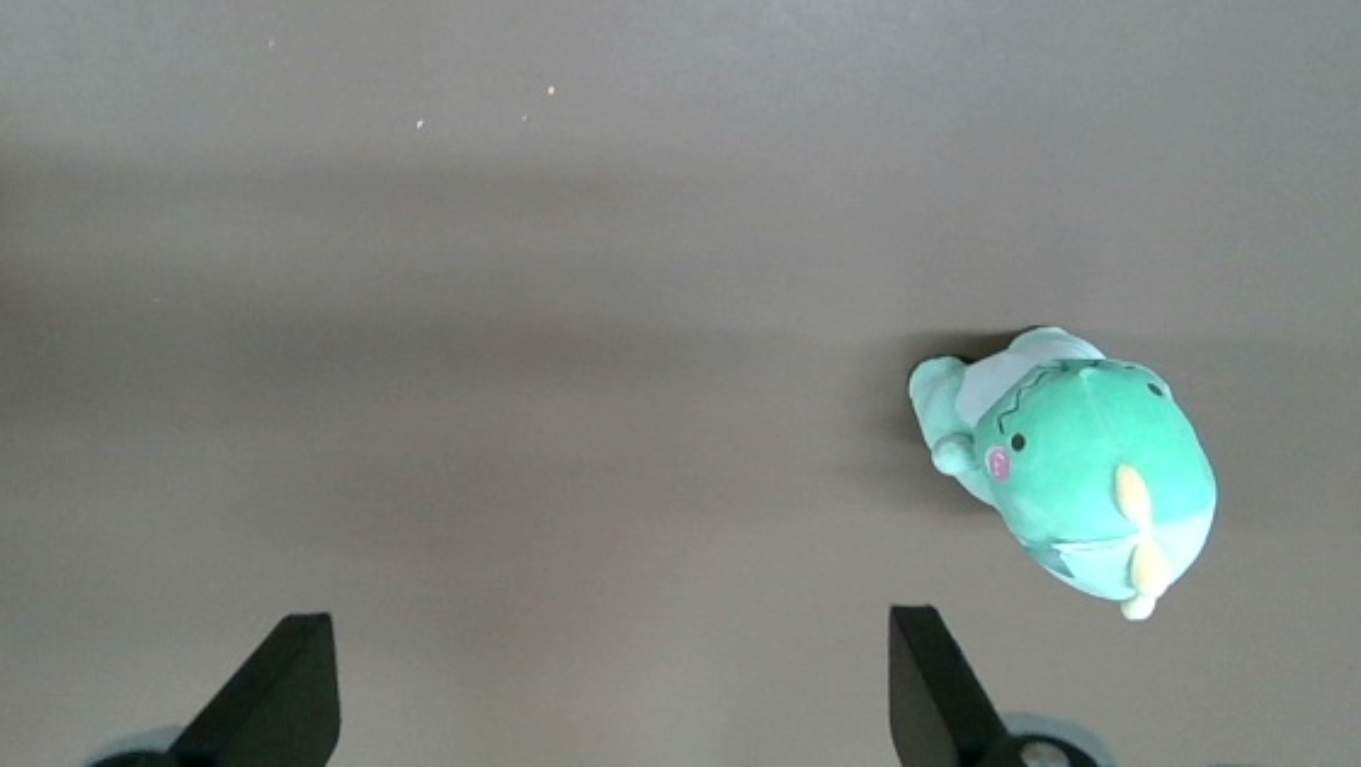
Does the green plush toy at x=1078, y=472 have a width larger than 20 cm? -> No
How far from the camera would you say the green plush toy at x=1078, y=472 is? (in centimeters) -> 41.9 cm
